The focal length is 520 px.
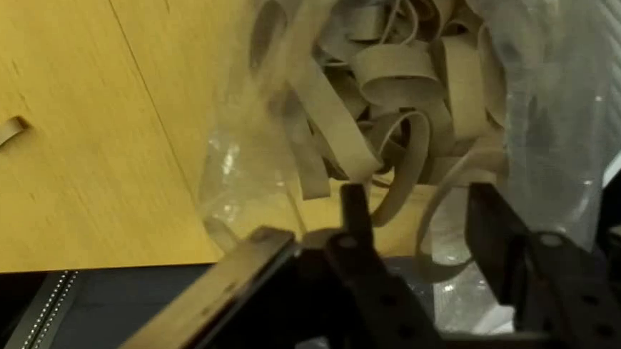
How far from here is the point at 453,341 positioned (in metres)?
0.098

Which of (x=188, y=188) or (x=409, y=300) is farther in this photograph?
(x=188, y=188)

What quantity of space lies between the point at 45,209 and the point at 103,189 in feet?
0.230

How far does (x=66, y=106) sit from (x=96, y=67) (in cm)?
5.1

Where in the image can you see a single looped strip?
(445,273)

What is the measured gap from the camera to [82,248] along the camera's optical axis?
0.534 m

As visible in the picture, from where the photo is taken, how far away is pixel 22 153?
0.459 m

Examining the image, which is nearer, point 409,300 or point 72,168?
point 409,300

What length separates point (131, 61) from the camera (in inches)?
15.30

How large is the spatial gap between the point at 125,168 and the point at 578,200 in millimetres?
366

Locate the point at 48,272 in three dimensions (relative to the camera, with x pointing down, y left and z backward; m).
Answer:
(0.111, 0.294, -0.603)

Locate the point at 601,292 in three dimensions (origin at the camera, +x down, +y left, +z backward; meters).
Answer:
(0.023, -0.057, -0.100)

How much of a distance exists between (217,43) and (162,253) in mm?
246

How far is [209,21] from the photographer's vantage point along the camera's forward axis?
1.187ft

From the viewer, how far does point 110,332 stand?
561mm

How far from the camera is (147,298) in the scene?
58.2cm

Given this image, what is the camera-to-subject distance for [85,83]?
1.333ft

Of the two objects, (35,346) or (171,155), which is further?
(35,346)

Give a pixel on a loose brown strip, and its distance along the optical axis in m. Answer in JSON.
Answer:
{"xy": [3, 135], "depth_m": 0.431}
